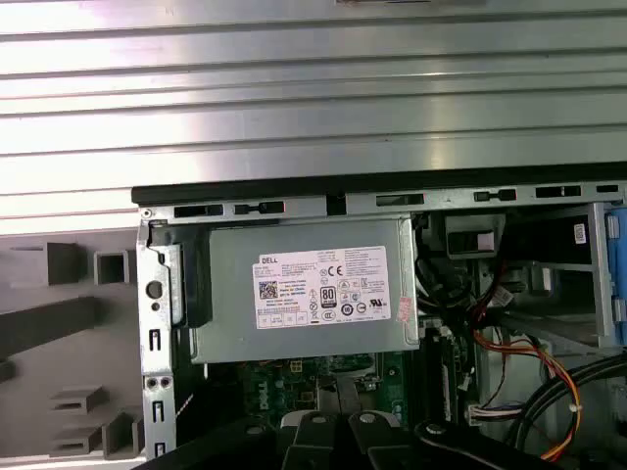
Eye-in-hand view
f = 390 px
- So is the surface at (147, 365) further from the camera than 20 in, would you say? (Y/N)
- N
- What's farther from the viewpoint: the surface at (26, 190) or the surface at (196, 281)?
- Looks like the surface at (26, 190).
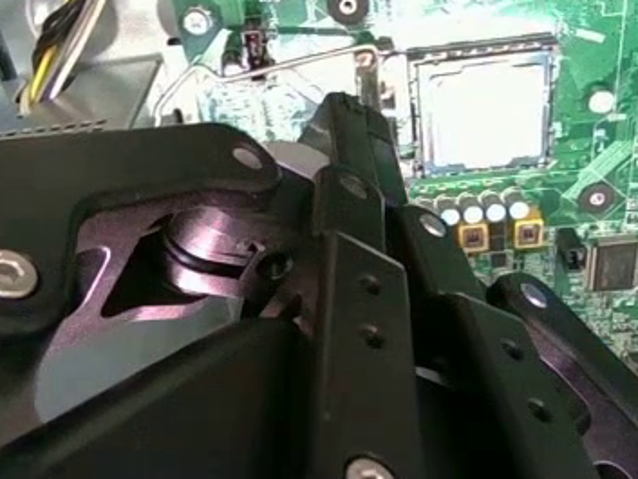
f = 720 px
- So is the surface at (412, 469) further from the camera than 1.2 in, would you say? (Y/N)
- Y
- What's farther from the viewpoint: the surface at (523, 118) or the surface at (505, 326)?
- Looks like the surface at (523, 118).
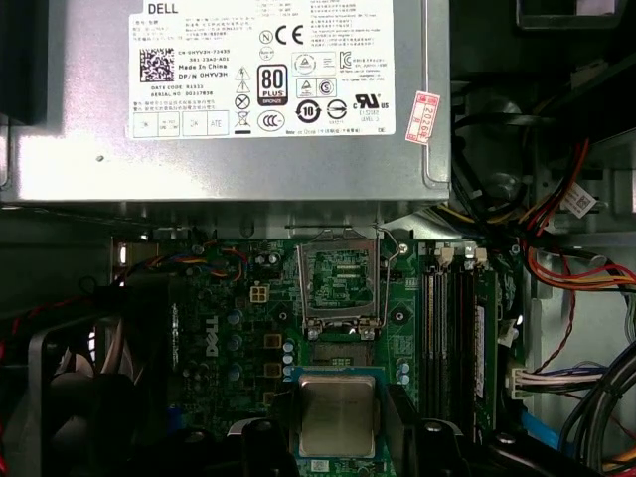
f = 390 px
- So is the surface at (352, 174) further from the camera than 8 in, would you say? (Y/N)
- N
- What's farther from the viewpoint: the surface at (582, 105) or the surface at (80, 271)?
- Looks like the surface at (582, 105).
